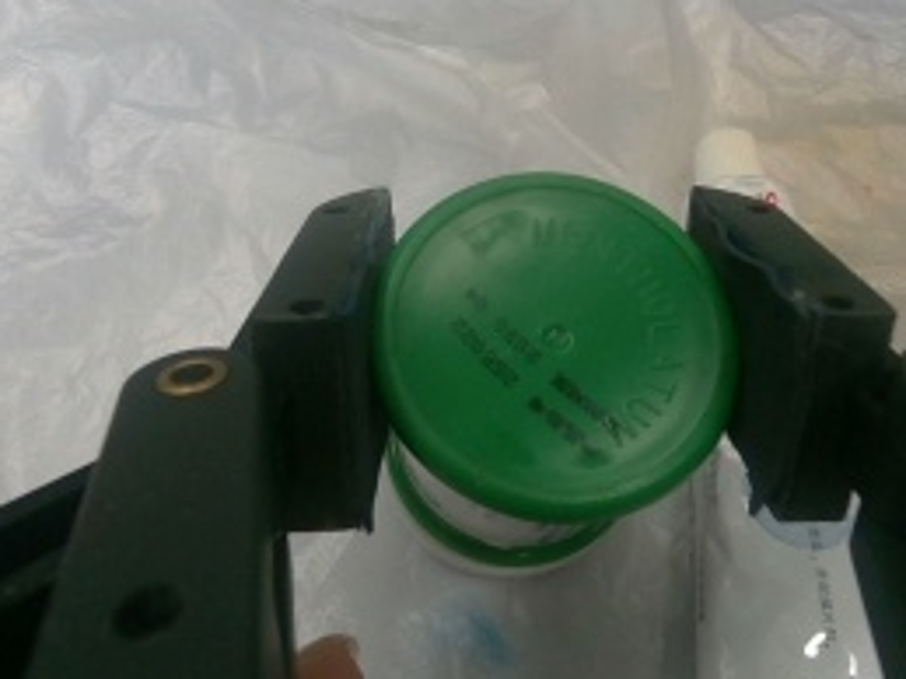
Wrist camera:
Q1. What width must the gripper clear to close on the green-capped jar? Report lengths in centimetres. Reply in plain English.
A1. A grasp on the green-capped jar requires a jaw opening of about 3.6 cm.

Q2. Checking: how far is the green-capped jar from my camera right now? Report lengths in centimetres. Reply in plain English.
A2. The camera depth at the green-capped jar is 7.6 cm.

